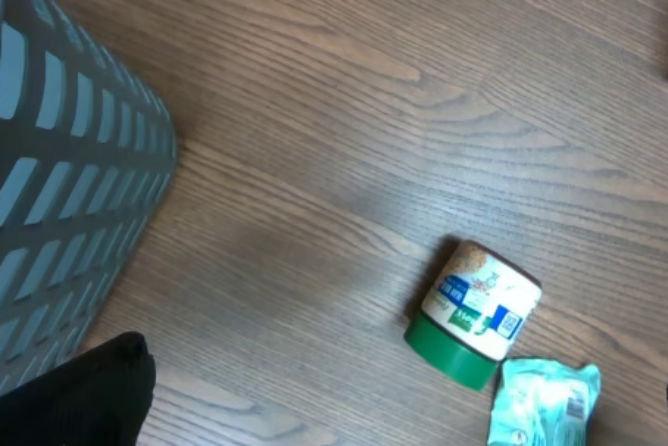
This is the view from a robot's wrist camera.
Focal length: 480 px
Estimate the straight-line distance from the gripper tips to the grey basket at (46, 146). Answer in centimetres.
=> 13.5 cm.
